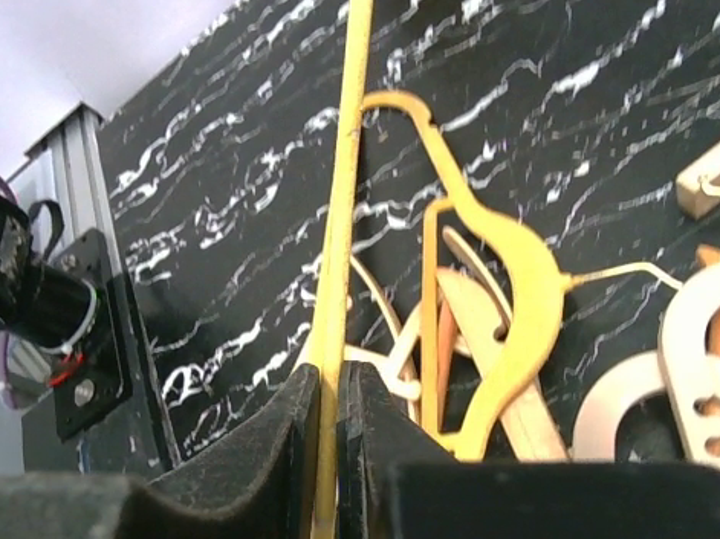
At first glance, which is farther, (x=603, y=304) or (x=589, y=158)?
(x=589, y=158)

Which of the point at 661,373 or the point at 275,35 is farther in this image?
the point at 275,35

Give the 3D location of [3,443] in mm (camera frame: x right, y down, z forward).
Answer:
(-292, 143, 484)

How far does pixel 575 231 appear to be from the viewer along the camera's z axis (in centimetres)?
32.4

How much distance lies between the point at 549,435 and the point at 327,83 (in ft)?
1.14

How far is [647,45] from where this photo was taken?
0.36 m

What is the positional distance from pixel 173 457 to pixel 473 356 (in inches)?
8.72

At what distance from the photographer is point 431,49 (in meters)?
0.45

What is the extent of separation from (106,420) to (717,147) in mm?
423

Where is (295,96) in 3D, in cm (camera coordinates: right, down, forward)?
(-5.3, -14.3, 50.8)

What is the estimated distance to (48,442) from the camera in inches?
17.90

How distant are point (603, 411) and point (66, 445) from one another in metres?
0.39

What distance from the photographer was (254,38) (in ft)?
1.92

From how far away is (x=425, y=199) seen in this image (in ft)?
1.26

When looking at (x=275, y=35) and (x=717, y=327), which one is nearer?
(x=717, y=327)

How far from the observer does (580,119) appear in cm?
35.7

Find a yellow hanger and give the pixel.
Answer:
(350, 164)

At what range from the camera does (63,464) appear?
0.43 m
